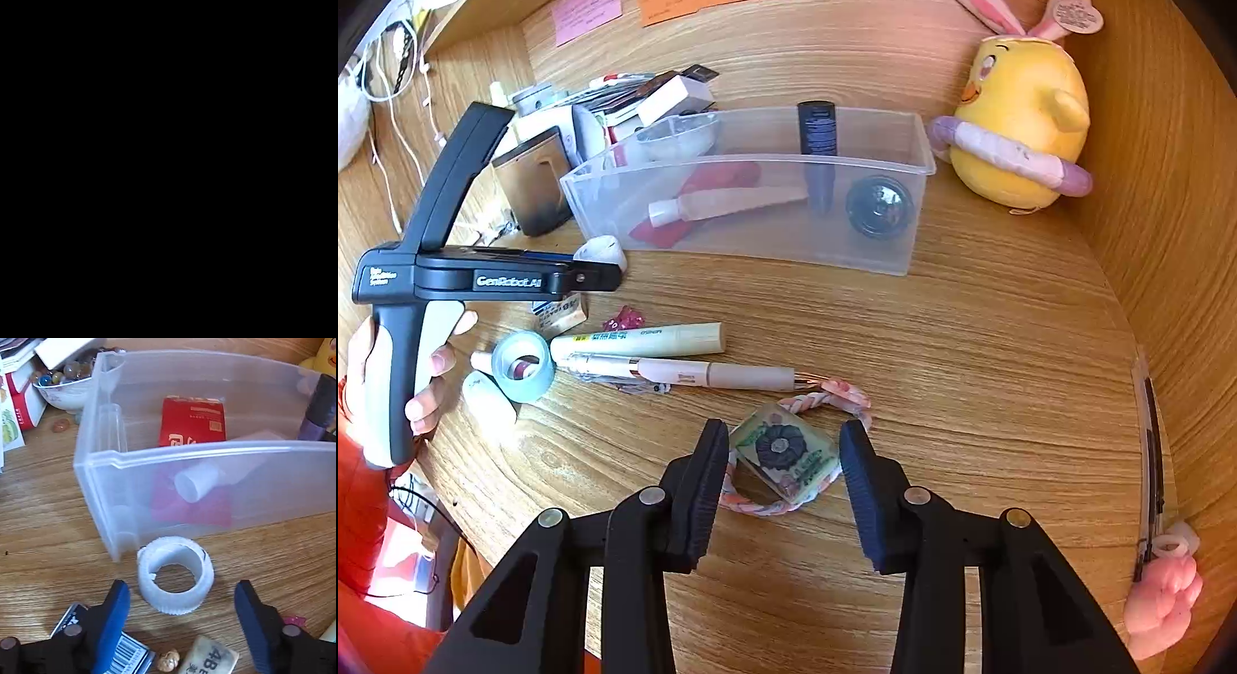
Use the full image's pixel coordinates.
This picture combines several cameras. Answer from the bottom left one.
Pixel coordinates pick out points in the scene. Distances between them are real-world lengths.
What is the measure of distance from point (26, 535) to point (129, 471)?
0.115 m

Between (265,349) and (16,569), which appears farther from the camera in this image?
(265,349)

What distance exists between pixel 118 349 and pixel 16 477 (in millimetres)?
181

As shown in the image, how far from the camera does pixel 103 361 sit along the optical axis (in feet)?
0.527

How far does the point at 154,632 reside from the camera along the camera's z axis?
111mm

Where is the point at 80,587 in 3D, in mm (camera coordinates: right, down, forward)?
(-53, 47, 126)

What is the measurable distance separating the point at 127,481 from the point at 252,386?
212mm

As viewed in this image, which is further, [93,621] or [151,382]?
[151,382]

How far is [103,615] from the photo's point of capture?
0.081 metres

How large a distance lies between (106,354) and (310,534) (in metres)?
0.228

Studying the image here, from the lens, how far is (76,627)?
2.87 inches

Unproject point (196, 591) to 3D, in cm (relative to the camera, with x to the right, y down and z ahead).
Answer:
(1.3, 3.9, 10.2)

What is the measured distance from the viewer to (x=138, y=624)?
0.373ft

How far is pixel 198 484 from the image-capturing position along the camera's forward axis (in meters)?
0.100

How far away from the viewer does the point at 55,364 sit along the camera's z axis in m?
0.190

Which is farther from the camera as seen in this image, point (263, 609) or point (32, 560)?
point (32, 560)

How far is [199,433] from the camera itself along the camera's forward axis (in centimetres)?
18.6
